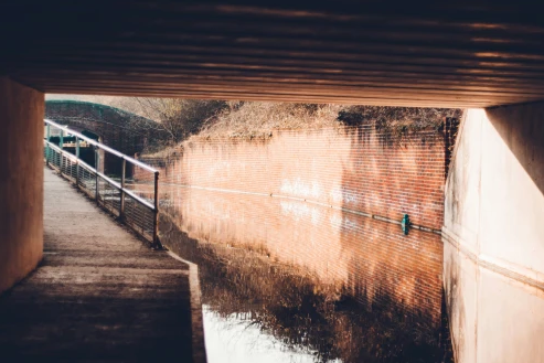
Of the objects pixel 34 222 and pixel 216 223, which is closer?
pixel 34 222

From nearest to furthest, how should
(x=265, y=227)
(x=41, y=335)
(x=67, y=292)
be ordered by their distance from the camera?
1. (x=41, y=335)
2. (x=67, y=292)
3. (x=265, y=227)

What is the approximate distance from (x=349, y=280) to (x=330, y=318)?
2034 millimetres

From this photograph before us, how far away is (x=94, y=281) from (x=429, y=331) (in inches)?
141

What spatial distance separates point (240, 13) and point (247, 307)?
4585 mm

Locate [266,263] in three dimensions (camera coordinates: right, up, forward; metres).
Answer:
(-0.09, -1.33, 10.50)

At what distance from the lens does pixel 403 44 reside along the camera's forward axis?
4.74 metres

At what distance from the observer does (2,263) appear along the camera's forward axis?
624 centimetres

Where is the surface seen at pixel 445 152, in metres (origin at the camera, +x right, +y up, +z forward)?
(3.67, 0.61, 13.84)

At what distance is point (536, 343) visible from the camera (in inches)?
245

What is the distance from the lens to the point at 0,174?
627 cm

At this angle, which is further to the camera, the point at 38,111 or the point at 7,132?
the point at 38,111

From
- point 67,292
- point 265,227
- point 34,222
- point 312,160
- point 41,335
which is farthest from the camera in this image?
point 312,160

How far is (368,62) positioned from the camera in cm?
552

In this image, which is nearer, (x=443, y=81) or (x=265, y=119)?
(x=443, y=81)

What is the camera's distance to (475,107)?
33.5 feet

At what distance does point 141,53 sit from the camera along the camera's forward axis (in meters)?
5.13

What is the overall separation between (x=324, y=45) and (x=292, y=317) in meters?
3.47

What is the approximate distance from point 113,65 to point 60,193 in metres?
8.83

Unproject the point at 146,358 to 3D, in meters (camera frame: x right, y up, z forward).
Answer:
(-0.87, -1.22, 4.39)

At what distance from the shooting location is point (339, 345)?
6.17 m

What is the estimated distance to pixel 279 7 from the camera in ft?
11.5

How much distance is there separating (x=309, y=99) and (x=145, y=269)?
3153mm
